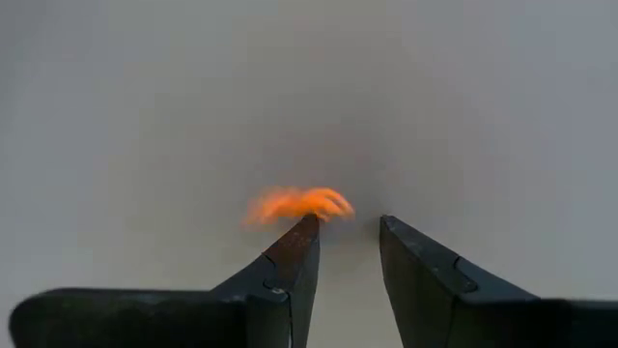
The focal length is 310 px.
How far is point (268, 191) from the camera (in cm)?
11.6
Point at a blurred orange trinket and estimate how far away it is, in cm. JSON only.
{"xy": [297, 204], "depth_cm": 11.6}
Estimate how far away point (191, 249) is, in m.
0.122
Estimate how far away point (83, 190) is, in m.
0.119
